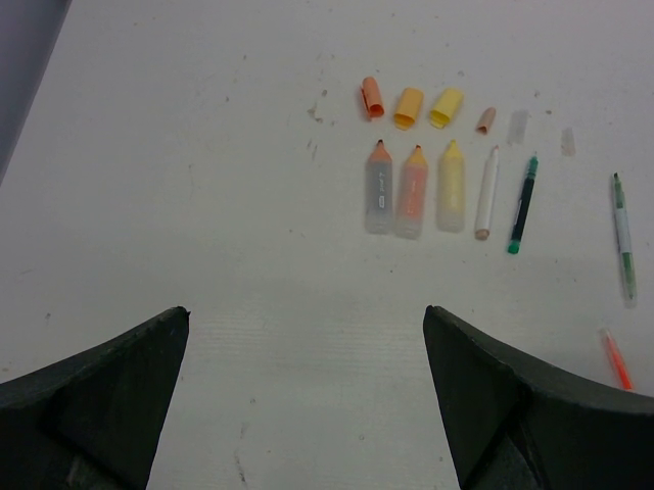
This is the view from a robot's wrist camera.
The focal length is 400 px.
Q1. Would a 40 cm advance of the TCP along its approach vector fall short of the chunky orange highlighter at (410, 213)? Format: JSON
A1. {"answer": false}

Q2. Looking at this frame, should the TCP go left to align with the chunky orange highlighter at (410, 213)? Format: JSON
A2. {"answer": false}

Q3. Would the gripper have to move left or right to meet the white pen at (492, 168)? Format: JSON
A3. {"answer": "right"}

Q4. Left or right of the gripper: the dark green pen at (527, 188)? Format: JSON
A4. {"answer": "right"}

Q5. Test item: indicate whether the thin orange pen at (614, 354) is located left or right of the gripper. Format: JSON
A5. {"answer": "right"}

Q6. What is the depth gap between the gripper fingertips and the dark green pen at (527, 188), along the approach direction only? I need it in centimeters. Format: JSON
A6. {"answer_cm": 23.2}

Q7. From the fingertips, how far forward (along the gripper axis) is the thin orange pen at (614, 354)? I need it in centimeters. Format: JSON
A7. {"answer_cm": 8.1}

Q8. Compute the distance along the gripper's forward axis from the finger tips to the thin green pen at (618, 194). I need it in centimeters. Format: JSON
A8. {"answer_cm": 23.5}

